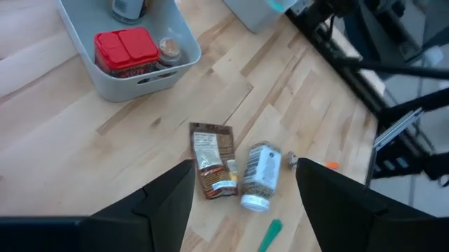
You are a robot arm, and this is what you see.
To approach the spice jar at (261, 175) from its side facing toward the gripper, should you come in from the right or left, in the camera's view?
left
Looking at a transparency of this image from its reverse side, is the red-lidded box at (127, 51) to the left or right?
right
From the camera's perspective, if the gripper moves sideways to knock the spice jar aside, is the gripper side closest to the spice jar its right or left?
right
